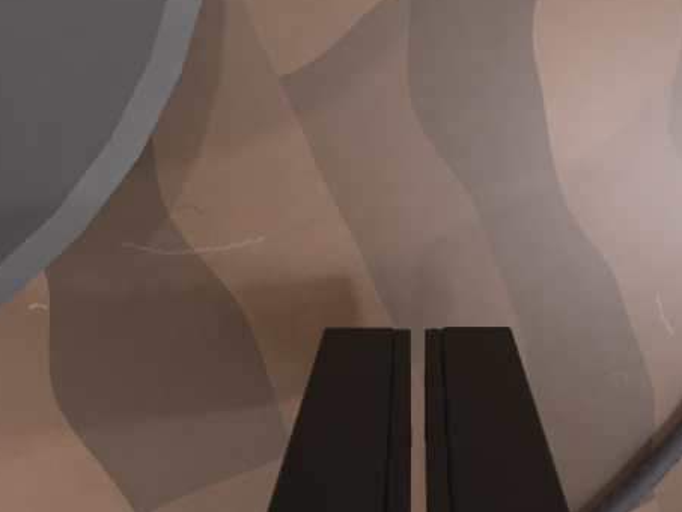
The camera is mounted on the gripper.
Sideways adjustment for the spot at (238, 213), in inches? 0.9 inches to the left, more or less.
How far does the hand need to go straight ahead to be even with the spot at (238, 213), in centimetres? About 1.1 centimetres along the axis.
